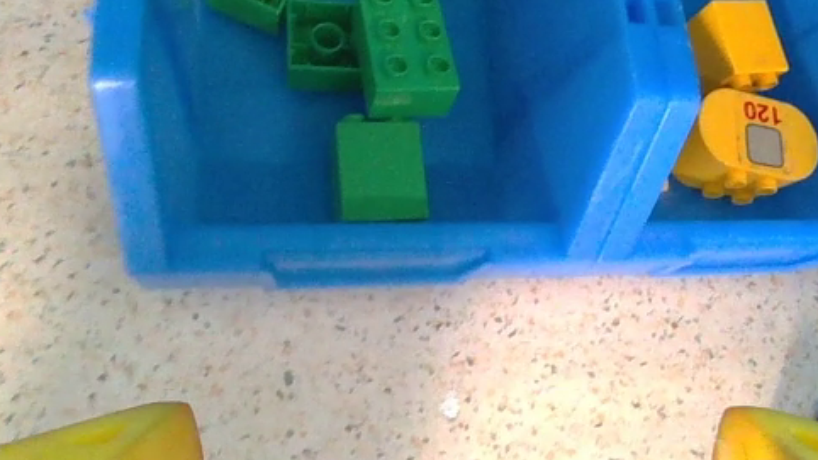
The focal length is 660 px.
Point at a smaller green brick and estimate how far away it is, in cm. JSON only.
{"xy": [380, 179], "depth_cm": 24.2}
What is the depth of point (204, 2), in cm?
27.7
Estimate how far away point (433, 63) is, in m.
0.248
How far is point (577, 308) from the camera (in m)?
0.287
